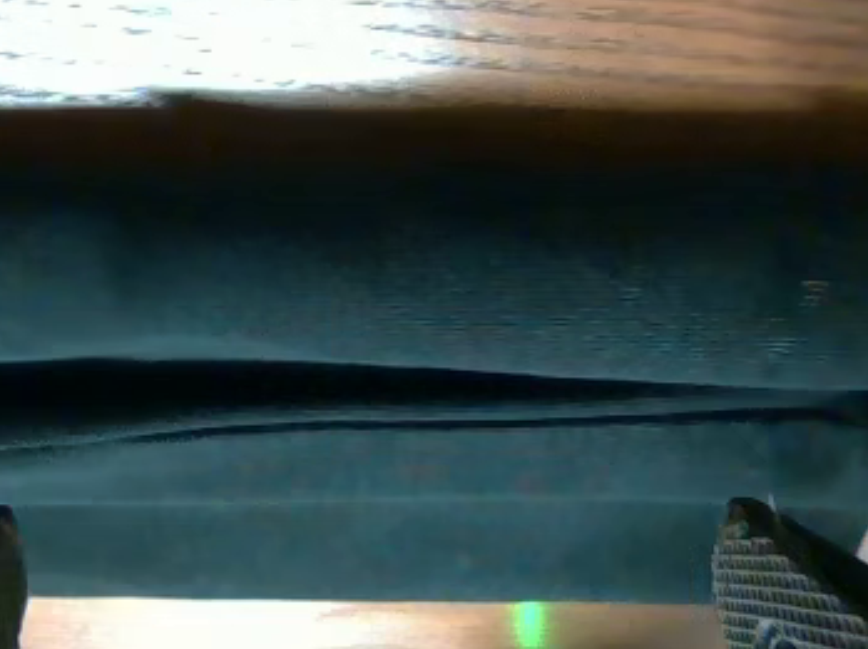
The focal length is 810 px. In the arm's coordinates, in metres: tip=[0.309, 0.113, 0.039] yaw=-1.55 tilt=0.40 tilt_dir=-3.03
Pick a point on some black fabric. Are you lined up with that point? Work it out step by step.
Black fabric: at (371, 326)
Spot straight below the gripper: (355, 345)
Gap right in the image: about 0.002 m
Gap up in the image: about 0.004 m
Image right, in the arm's axes = (cos(yaw), sin(yaw)) = (cos(-1.55), sin(-1.55)) = (0.021, -1.000)
Image up, in the arm's axes = (-sin(yaw), cos(yaw)) = (1.000, 0.021)
Move = gap right * image right + gap up * image up = 0.002 * (0.021, -1.000) + 0.004 * (1.000, 0.021) = (0.004, -0.002) m
Target = tip + move = (0.309, 0.113) + (0.004, -0.002) = (0.313, 0.111) m
Length of the move = sqrt(0.004^2 + (-0.002)^2) = 0.004 m
Lined up (within 0.02 m)? 0.004 < 0.02, so yes
